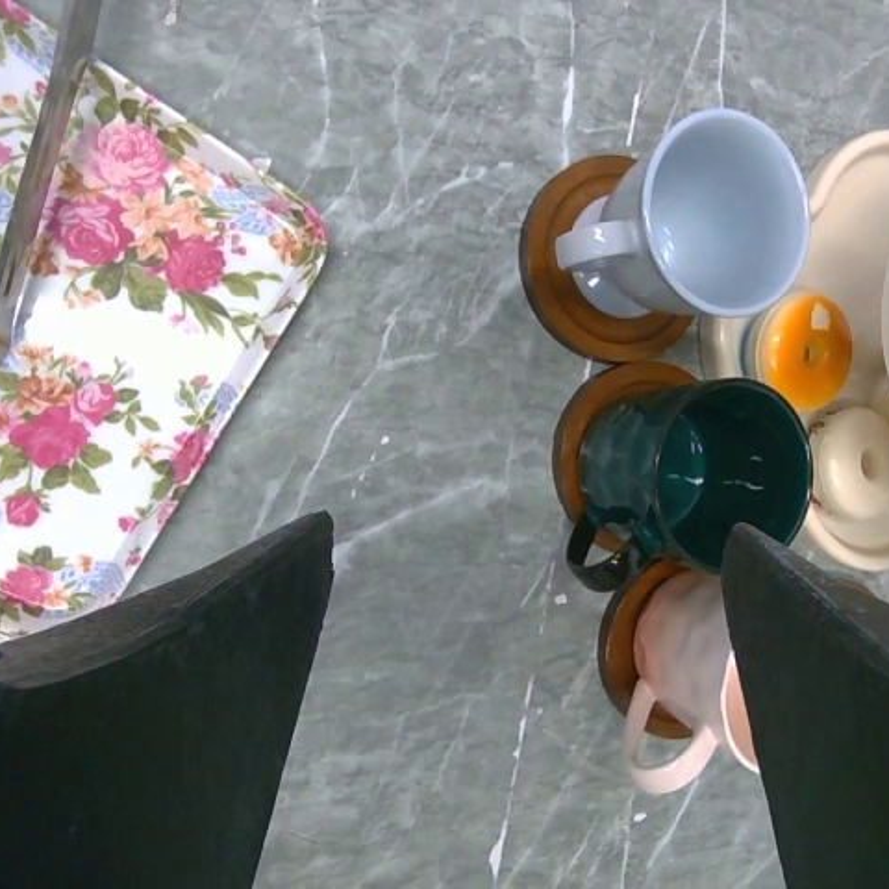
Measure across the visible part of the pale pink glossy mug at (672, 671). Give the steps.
Physical size ~ 9.8 cm
Edge pixels: (655, 590), (695, 777)
Apparent size = sqrt((695 - 655)**2 + (777 - 590)**2) = 191 px
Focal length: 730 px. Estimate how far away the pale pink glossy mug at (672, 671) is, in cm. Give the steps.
Distance = focal length * physical size / apparent size = 730 * 9.8 / 191 = 37.5 cm
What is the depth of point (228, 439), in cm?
32.3
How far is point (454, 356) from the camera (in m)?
0.364
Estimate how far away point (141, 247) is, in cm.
30.3
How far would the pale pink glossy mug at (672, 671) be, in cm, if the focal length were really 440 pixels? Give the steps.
Distance = focal length * physical size / apparent size = 440 * 9.8 / 191 = 22.6 cm
